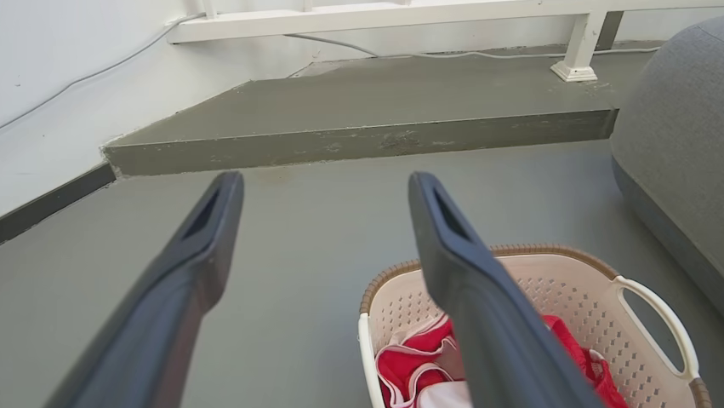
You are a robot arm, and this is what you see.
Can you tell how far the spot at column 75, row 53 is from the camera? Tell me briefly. Around 61.7 centimetres.
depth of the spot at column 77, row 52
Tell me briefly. About 61.9 centimetres from the camera.
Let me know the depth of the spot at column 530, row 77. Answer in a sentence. The depth is 96.1 centimetres.
